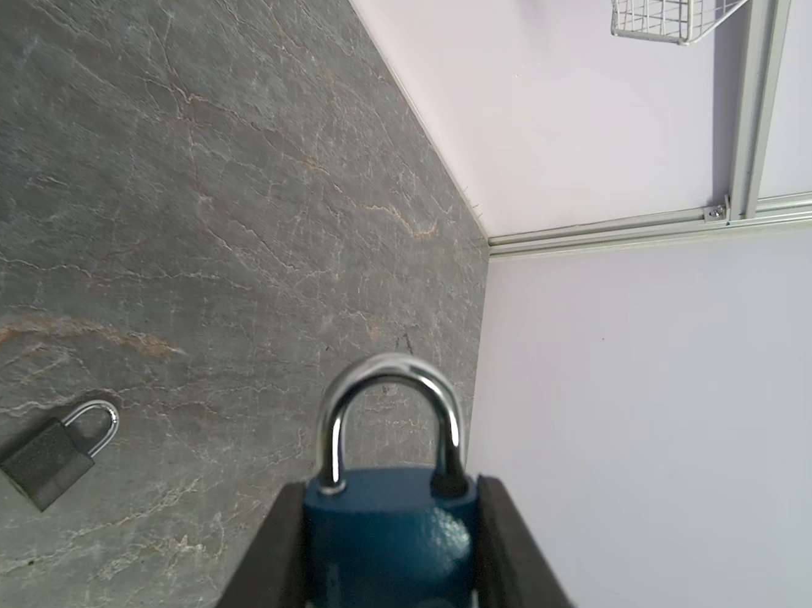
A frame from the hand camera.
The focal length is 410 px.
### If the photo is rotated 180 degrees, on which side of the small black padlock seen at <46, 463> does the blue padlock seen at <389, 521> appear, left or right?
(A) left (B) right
A

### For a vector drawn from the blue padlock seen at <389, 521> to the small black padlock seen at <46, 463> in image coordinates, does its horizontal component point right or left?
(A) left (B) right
A

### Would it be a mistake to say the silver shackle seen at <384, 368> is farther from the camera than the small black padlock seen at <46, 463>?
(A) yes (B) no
A

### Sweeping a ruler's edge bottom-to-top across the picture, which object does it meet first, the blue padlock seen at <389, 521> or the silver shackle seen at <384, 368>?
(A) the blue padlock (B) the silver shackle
A

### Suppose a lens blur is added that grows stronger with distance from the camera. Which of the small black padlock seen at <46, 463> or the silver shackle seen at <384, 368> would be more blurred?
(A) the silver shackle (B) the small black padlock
B

